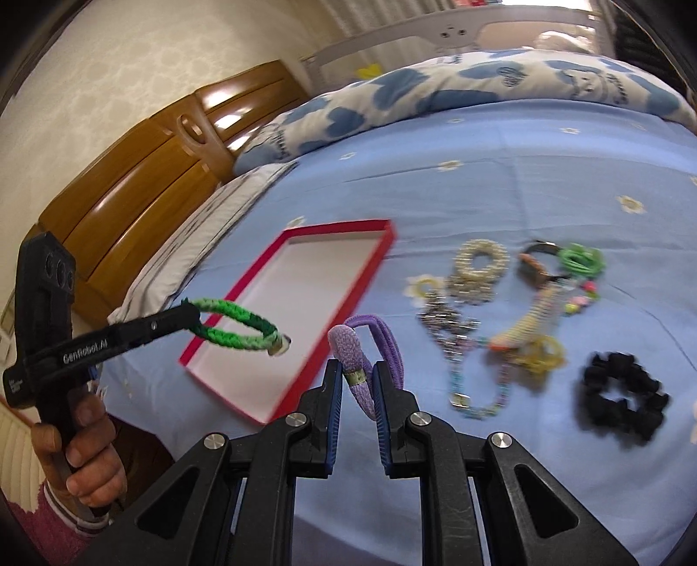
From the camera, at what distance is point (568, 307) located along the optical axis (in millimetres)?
177

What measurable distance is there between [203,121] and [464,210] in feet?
4.132

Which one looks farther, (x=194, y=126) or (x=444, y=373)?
(x=194, y=126)

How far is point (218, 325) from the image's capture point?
0.363 metres

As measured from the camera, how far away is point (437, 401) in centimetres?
18.7

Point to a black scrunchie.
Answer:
(622,398)

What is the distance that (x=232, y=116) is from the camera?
1.026 m

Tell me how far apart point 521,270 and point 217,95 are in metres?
1.503

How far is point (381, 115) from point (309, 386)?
2.870ft

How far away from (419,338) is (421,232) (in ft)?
0.537

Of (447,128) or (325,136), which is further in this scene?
(325,136)

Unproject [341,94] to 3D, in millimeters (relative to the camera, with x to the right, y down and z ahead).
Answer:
(-47, -783, 807)

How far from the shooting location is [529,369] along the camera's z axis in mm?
156

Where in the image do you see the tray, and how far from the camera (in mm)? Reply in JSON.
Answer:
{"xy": [344, 305], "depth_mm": 270}

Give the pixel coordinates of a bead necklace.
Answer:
(475,382)

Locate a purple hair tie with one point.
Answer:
[354, 357]

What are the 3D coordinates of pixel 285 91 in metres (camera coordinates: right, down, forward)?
(-0.428, -1.306, 1.273)

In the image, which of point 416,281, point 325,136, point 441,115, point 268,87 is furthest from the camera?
point 268,87

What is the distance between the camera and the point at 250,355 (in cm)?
30.7

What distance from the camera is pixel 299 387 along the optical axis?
0.741 ft

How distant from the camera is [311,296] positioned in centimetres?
34.0
